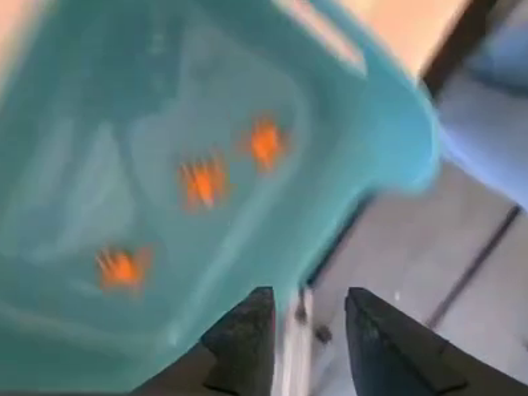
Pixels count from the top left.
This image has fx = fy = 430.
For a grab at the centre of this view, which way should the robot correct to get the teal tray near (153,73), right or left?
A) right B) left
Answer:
B)
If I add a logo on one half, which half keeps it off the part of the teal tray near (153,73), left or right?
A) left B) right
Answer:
B)
